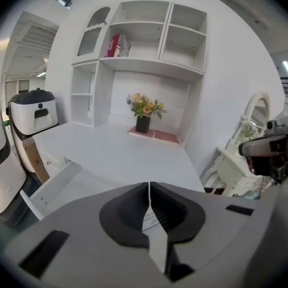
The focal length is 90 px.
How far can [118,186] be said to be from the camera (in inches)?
14.68

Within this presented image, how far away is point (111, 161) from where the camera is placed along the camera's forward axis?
35.2 centimetres

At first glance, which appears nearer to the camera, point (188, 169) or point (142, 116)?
point (188, 169)

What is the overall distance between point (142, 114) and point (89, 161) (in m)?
0.403

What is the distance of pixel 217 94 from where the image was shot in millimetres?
562

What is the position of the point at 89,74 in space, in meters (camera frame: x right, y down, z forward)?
(-0.556, -0.681, 0.636)

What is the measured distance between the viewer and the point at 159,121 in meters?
0.776

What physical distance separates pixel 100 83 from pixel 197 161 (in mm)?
1209

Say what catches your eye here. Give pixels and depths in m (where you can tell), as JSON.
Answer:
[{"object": "red book", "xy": [114, 46]}, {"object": "pink mat", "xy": [155, 136], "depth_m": 0.645}]

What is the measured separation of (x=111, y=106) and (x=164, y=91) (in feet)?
1.715

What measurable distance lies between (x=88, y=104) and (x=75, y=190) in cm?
85.9

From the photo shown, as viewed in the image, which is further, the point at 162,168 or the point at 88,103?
the point at 88,103

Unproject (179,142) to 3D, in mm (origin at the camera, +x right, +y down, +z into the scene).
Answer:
(273, -11, 626)

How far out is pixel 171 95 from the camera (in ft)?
2.178

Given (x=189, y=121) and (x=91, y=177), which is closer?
(x=91, y=177)

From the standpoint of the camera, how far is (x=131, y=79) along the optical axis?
2.181 ft

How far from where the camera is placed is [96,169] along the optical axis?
0.296m

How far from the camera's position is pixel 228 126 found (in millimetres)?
658
